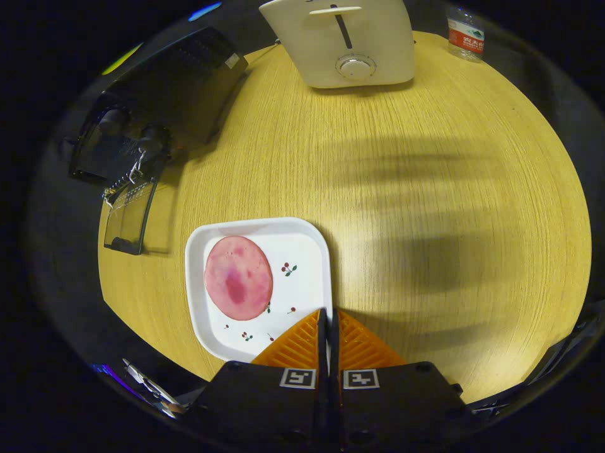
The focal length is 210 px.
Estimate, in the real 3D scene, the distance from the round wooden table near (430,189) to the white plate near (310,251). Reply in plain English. It's about 4.4 inches.
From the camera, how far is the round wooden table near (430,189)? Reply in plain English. Maybe 5.5 inches.
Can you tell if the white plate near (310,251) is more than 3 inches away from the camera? Yes.
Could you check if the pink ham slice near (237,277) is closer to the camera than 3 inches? No.
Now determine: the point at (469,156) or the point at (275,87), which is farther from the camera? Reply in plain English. The point at (275,87) is the farther one.
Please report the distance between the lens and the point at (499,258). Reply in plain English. Estimated at 4.1 inches.
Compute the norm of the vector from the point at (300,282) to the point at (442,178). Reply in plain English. It comes to 6.0 inches.
